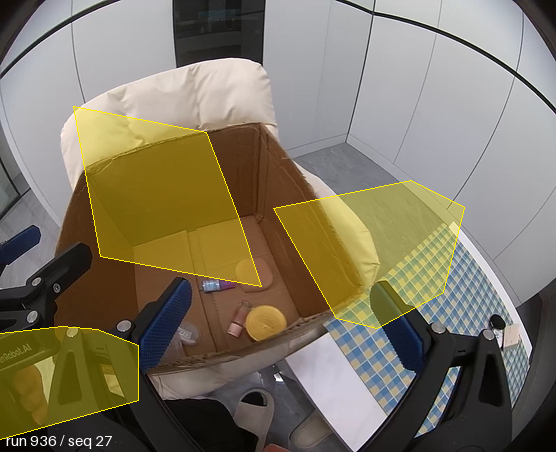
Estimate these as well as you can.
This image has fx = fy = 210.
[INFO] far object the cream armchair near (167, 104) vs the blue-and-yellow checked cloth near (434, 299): cream armchair
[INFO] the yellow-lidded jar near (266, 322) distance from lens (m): 0.267
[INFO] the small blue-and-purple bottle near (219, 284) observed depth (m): 0.335
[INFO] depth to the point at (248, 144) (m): 0.318
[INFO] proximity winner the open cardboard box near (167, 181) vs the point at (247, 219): open cardboard box near (167, 181)
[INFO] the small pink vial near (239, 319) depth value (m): 0.300
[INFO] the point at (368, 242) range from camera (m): 0.313
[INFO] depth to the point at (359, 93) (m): 1.197
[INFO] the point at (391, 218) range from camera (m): 1.055
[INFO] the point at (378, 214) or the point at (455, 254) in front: point at (455, 254)
